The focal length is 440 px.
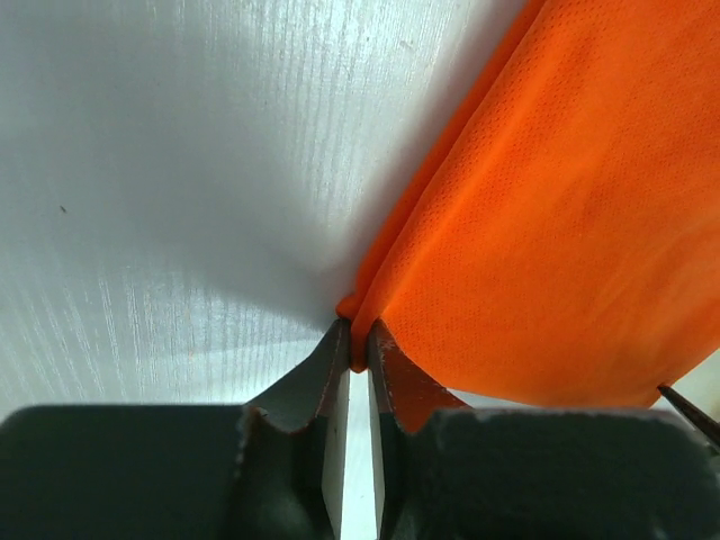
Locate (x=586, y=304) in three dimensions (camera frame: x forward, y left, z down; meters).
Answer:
(0.188, -0.097, 0.012)

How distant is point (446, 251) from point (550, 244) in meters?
0.045

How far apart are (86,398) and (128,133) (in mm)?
82

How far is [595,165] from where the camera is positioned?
14.4 centimetres

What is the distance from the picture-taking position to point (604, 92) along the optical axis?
129 mm

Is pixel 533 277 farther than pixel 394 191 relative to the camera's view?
Yes

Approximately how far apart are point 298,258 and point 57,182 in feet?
0.194

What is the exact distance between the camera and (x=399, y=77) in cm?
10.5

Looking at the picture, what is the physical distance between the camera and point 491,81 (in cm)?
11.5

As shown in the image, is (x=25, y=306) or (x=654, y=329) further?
(x=654, y=329)

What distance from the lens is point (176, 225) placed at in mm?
108

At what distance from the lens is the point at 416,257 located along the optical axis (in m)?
0.137

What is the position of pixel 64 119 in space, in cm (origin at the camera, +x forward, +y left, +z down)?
(8.7, 5.9, -3.1)

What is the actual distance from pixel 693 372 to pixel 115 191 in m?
0.350

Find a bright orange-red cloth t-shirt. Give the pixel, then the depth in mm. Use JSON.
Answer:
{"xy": [563, 225], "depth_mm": 155}

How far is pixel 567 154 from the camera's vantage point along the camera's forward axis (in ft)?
0.447

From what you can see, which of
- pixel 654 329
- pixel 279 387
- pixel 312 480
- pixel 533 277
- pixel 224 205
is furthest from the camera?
pixel 654 329

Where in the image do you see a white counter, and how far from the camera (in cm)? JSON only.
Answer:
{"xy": [169, 169], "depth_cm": 10.0}

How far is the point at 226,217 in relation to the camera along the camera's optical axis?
112mm
